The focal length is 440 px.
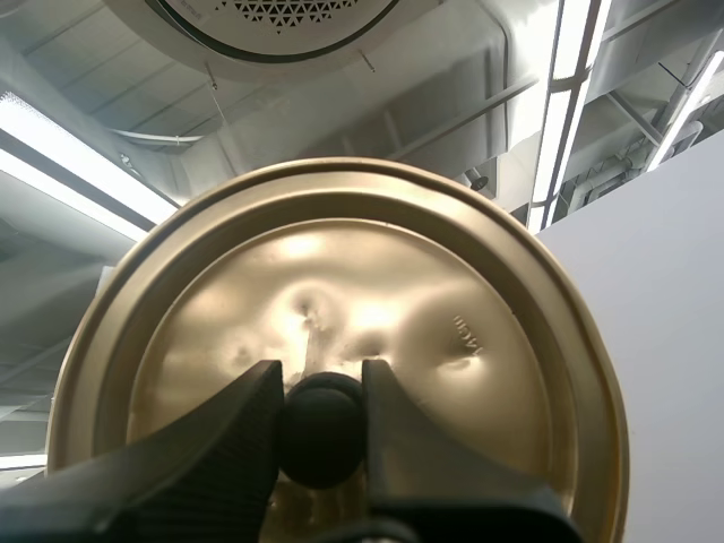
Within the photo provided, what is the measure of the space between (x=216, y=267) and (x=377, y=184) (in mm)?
60

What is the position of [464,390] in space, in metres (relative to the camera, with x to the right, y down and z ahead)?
(0.029, 0.037, 0.134)

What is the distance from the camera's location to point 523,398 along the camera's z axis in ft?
0.440

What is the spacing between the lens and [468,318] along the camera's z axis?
14.0 centimetres

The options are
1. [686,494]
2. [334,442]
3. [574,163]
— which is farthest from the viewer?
[574,163]

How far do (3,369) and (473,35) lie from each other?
8.134 feet

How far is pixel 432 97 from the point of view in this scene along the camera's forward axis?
65.37 inches

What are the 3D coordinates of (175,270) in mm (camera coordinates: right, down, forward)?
(-62, 1, 141)

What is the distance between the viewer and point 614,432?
0.414ft

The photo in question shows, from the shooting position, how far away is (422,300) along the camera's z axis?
0.465 feet

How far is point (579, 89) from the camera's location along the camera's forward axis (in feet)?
3.913

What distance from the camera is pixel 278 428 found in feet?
0.366

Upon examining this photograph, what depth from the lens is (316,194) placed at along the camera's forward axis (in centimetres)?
14.4

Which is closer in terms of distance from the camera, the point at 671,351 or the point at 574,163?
the point at 671,351

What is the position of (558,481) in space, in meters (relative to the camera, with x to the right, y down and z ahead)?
(0.055, 0.063, 0.128)

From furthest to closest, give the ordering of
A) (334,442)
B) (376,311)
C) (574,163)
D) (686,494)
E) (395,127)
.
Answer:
(574,163)
(395,127)
(686,494)
(376,311)
(334,442)

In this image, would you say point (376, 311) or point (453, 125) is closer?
point (376, 311)

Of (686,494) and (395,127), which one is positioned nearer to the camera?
(686,494)

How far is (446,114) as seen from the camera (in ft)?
5.750

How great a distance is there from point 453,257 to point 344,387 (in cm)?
5.7

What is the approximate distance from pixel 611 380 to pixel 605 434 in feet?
0.051

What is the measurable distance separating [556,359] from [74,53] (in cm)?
144.9

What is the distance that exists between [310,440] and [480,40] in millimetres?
1684
